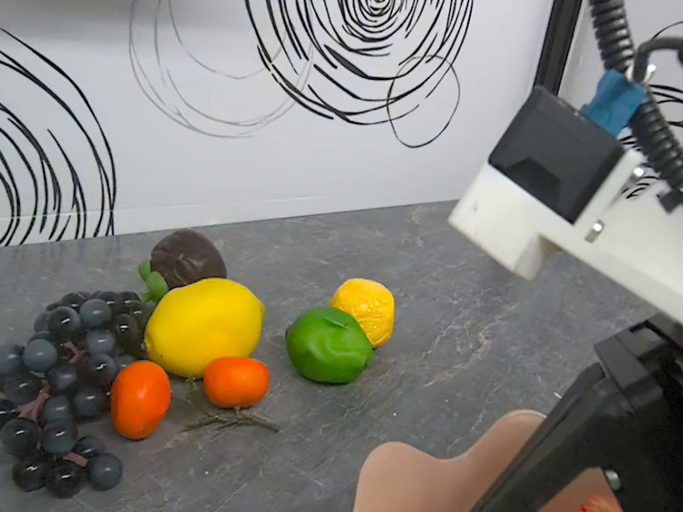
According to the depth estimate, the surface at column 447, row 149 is 0.89 m from the camera.
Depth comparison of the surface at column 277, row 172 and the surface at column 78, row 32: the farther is the surface at column 277, row 172.
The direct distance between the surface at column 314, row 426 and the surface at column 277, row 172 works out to 0.41 m.
